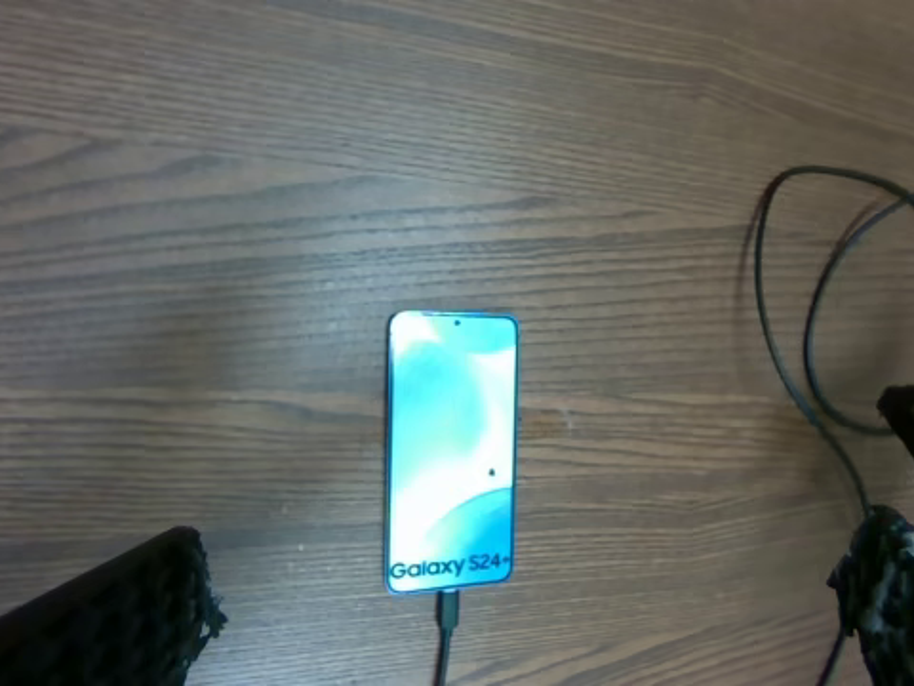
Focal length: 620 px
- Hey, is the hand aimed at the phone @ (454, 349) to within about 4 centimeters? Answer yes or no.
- No.
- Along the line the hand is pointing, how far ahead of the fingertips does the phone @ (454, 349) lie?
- 24.5 centimeters.
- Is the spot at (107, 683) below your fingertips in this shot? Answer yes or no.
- Yes.
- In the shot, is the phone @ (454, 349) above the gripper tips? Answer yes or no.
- Yes.
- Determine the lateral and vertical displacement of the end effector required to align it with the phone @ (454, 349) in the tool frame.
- 3.2 centimeters left, 8.5 centimeters down.
